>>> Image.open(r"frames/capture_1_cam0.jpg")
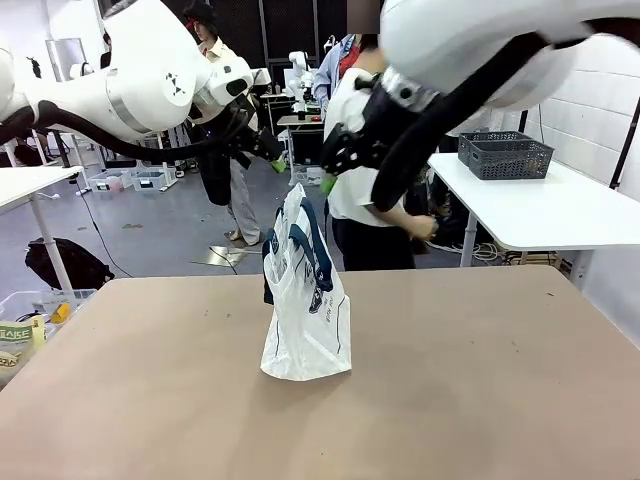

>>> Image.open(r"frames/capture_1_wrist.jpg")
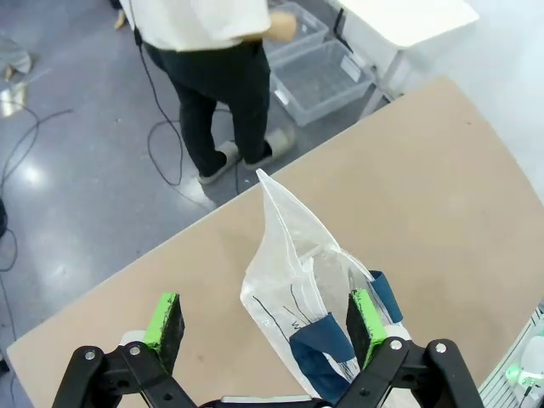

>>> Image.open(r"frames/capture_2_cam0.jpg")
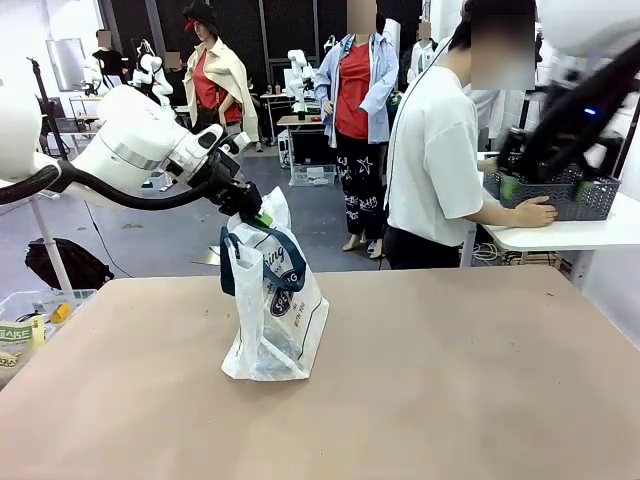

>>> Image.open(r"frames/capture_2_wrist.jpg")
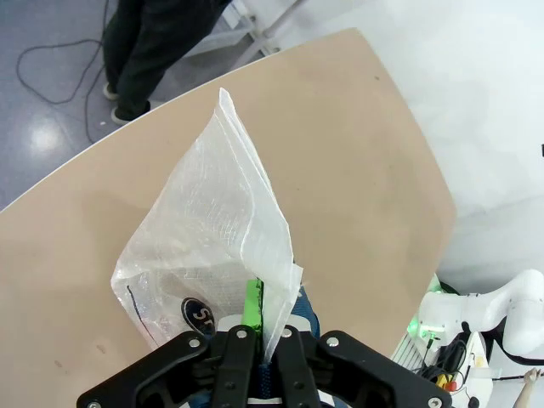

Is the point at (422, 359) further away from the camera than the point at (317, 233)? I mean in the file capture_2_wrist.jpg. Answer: Yes
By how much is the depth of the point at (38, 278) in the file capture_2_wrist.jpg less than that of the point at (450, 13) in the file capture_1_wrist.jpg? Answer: 20.1 inches
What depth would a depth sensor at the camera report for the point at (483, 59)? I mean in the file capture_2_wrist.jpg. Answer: Approx. 37.4 inches
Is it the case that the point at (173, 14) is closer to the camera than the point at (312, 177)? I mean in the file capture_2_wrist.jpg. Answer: No
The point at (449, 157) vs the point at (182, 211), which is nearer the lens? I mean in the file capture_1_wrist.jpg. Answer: The point at (449, 157)
